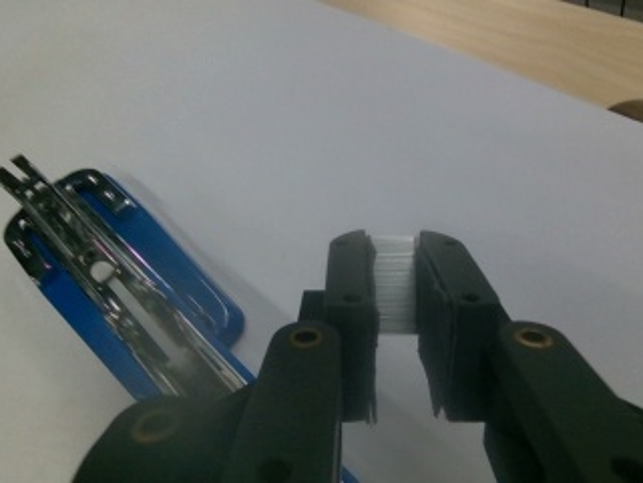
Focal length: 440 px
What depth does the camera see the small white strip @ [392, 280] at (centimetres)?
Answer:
It's about 10 cm away.
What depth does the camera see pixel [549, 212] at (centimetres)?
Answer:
It's about 18 cm away.
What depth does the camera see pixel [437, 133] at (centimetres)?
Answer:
It's about 21 cm away.
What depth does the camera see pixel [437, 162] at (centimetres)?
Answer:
It's about 20 cm away.
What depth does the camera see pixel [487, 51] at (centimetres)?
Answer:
It's about 27 cm away.
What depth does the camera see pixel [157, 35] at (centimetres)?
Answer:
It's about 32 cm away.
